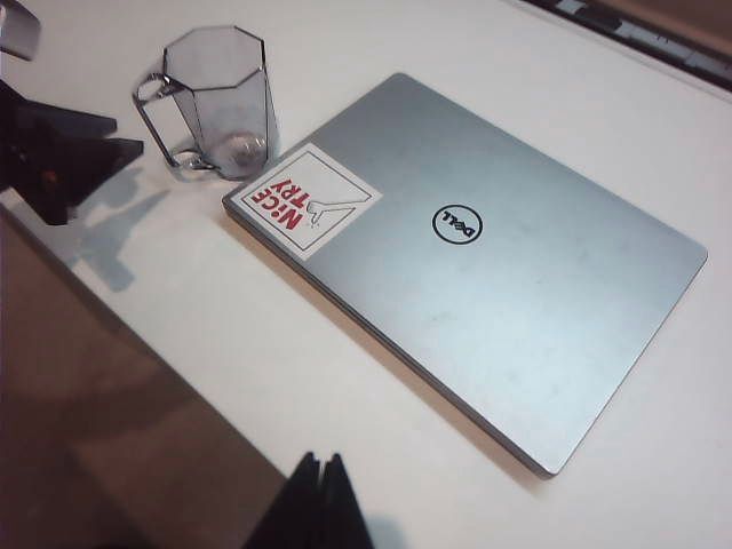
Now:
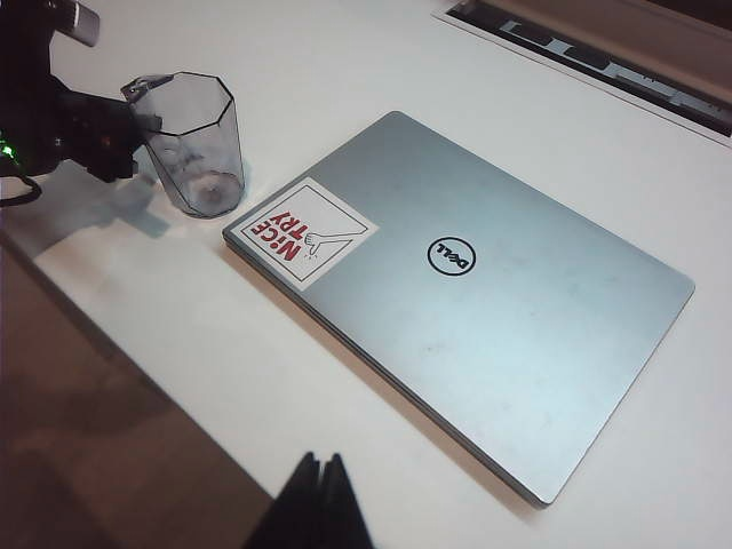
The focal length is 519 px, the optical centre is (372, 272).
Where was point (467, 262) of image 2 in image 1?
[473, 230]
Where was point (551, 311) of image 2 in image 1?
[560, 281]
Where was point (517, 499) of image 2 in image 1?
[524, 470]
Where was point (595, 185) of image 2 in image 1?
[606, 150]
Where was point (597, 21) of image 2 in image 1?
out of view
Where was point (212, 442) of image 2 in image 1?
[216, 413]
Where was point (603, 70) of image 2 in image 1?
[616, 30]
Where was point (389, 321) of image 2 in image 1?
[394, 292]
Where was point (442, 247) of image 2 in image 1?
[447, 215]
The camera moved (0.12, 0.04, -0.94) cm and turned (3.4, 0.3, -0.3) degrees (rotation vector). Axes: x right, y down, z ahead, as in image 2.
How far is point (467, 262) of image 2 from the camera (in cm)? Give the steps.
In image 1: (473, 230)
Lens distortion: small
With the camera's turn undone = (473, 230) rotated by (-3.4, -0.3, 0.3) degrees = (470, 261)
Parallax in x = 470 − 467 = 3 px, too small to triangulate
Depth ≈ 42.5 cm
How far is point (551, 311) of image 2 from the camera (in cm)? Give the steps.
In image 1: (560, 281)
Lens distortion: small
With the camera's turn undone = (560, 281) rotated by (-3.4, -0.3, 0.3) degrees = (557, 313)
Parallax in x = 557 − 551 = 6 px, too small to triangulate
Depth ≈ 39.9 cm
